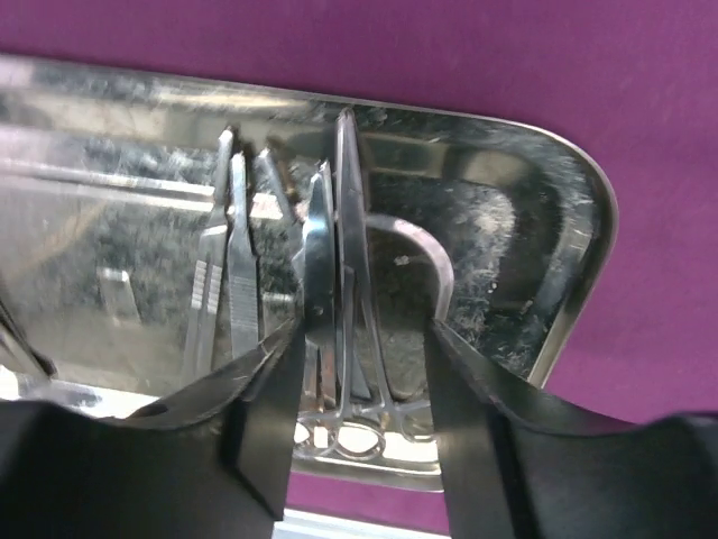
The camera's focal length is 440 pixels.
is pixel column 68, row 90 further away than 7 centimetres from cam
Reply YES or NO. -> YES.
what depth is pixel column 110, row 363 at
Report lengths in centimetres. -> 18.3 centimetres.
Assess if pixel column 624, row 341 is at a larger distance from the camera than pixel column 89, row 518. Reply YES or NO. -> YES.
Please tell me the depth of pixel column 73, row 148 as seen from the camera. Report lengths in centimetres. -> 12.7 centimetres.
